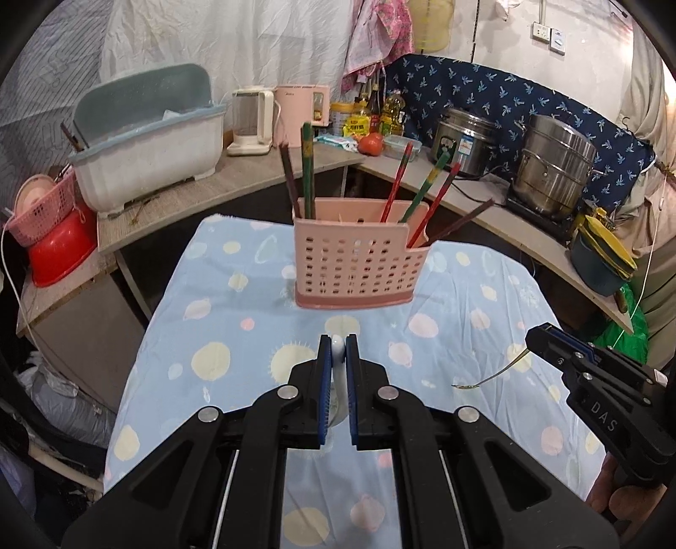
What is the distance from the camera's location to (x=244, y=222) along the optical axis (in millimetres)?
499

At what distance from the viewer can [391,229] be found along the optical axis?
301 mm

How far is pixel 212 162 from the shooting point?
1.836 feet

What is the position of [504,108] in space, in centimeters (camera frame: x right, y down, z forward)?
(74.2, -74.2, 80.6)

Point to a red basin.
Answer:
(59,249)

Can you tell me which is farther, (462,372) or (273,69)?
(273,69)

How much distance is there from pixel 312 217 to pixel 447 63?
1.208 meters

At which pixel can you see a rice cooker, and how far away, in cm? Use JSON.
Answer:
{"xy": [469, 139], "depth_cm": 78.4}

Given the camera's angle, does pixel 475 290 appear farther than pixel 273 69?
No

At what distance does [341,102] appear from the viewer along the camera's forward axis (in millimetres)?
945

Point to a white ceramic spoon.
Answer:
(337,372)

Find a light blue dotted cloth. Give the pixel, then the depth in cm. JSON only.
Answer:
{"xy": [237, 338], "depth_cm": 31.8}

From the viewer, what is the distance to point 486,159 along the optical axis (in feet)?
2.788

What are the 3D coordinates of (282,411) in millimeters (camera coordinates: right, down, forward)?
(-16, 39, 66)

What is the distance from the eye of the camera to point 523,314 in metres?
0.388

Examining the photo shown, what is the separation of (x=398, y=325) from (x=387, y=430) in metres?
0.313

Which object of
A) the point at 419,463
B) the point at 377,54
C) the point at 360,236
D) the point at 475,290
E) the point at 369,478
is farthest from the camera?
the point at 377,54

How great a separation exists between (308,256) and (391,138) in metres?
0.858

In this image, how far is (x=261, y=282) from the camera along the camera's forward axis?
40.3cm

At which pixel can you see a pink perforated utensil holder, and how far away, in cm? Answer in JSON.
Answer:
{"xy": [354, 270], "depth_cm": 34.1}

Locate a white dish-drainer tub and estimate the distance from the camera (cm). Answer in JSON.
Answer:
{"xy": [148, 152], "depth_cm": 40.0}

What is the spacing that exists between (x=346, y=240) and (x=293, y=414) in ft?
0.826

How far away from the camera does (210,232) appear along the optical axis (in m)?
0.464
